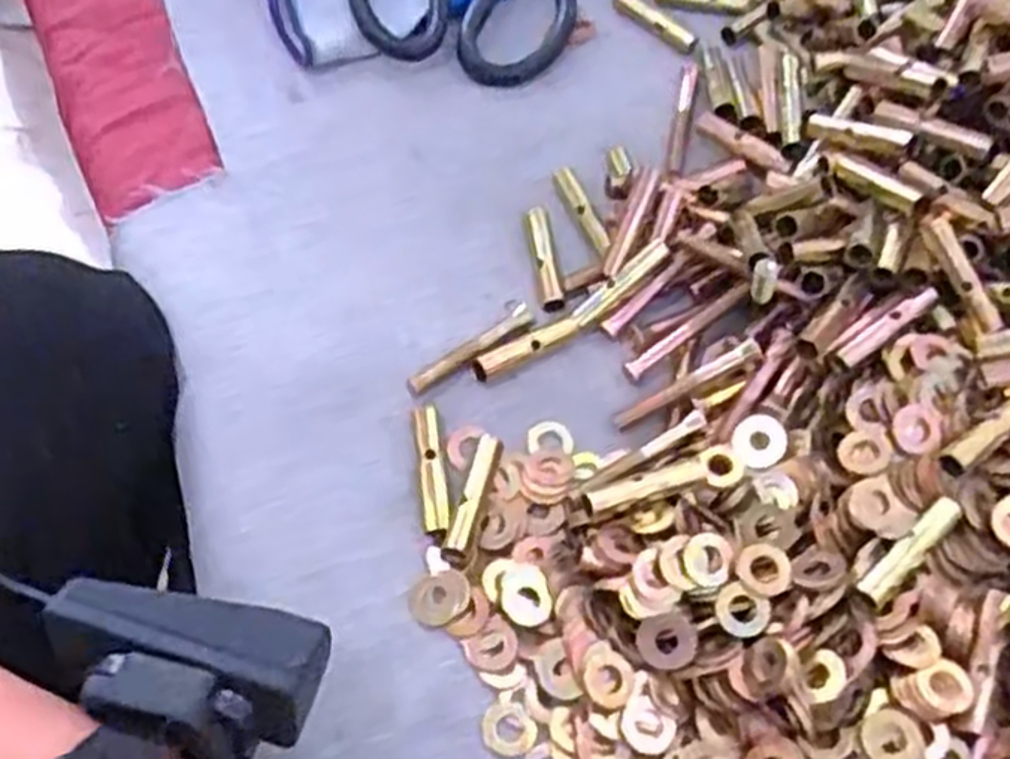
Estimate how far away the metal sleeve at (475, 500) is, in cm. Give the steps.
Edge pixels: (496, 437), (452, 564)
Real size: about 4.4 cm
Apparent size = sqrt((496 - 452)^2 + (564 - 437)^2) = 134 px
Focal length: about 1080 px
Depth = focal length * real size / apparent size = 1080 * 4.4 / 134 = 35.5 cm
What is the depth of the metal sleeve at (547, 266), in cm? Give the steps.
Edge pixels: (533, 207), (555, 311)
Real size: about 4.1 cm
Apparent size = sqrt((555 - 533)^2 + (311 - 207)^2) = 106 px
Depth = focal length * real size / apparent size = 1080 * 4.1 / 106 = 41.8 cm
